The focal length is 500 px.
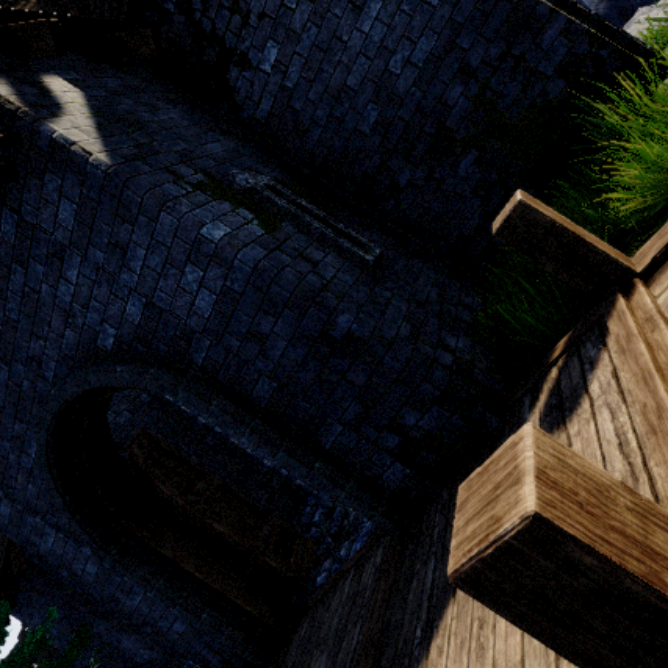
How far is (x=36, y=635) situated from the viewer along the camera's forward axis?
13252mm

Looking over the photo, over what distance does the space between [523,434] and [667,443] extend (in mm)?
1366

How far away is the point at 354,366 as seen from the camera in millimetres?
4290

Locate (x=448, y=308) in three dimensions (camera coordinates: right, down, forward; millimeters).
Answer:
(1301, -300, 5669)

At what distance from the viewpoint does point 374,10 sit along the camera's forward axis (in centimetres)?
561

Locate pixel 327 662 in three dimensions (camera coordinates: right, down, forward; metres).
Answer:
(-0.05, 3.01, 4.76)

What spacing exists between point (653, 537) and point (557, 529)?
1.08 feet

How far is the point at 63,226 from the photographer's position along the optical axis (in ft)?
15.0

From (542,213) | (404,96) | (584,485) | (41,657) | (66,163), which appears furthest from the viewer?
(41,657)

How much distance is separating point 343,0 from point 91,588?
8.68 m

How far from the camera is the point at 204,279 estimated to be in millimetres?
4354

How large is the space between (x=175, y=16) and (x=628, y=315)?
644 cm

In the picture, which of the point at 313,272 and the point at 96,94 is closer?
the point at 313,272

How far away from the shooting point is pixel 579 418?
10.2 feet

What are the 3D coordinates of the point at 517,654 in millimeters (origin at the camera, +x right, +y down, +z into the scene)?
(876, 1523, 2457)

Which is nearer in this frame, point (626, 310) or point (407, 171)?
point (626, 310)

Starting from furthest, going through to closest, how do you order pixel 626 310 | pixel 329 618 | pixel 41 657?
pixel 41 657 → pixel 329 618 → pixel 626 310

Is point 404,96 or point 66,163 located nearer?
point 66,163

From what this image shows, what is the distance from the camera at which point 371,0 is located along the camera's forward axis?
5.58m

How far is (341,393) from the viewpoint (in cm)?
446

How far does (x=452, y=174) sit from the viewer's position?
20.3 ft

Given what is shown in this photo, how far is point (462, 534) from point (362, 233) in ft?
16.7

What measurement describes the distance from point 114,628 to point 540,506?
1667cm
